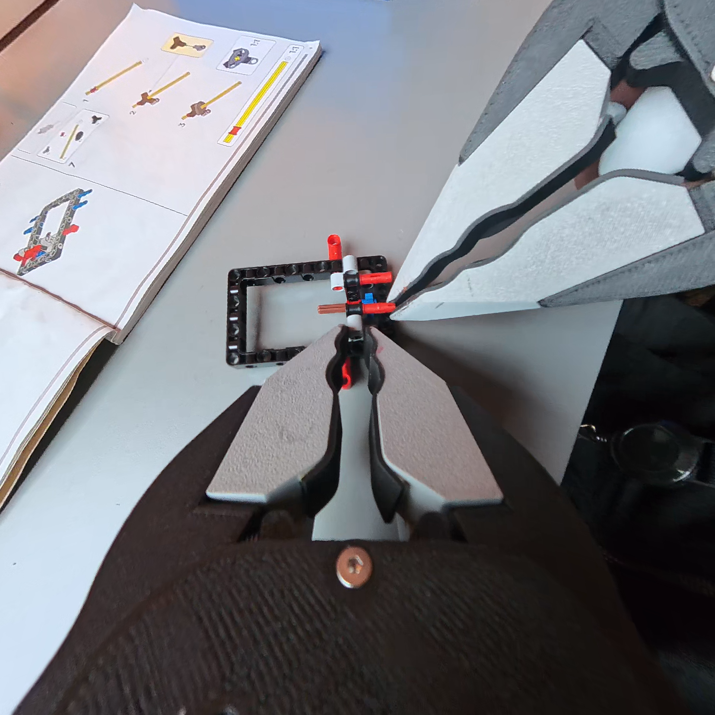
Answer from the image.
Q: How far are the point at x=362, y=478 and the point at x=711, y=403 from each other, in inches? A rough figure will do.
A: 7 inches
Q: Quick one: depth of the point at x=675, y=298, in inches? A rough figure will do.
A: 10 inches
Q: the point at x=473, y=431 vs the point at x=299, y=142, which is further away
A: The point at x=299, y=142
